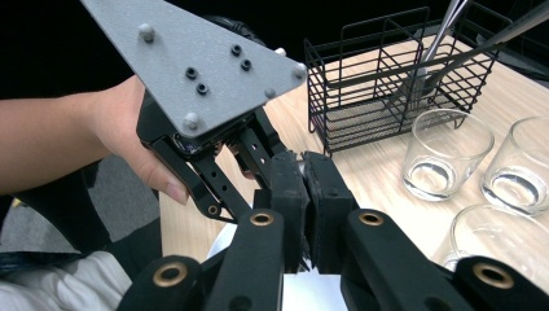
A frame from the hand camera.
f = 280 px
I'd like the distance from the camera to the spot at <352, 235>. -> 6.7 centimeters.
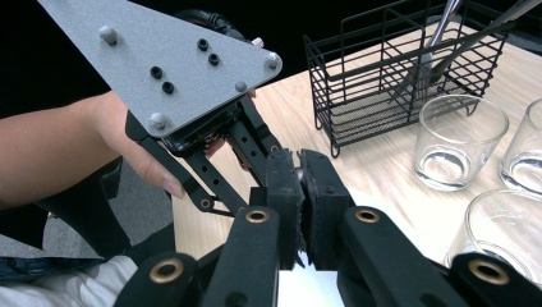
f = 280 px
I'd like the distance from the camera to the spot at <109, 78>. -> 9.8 centimeters.
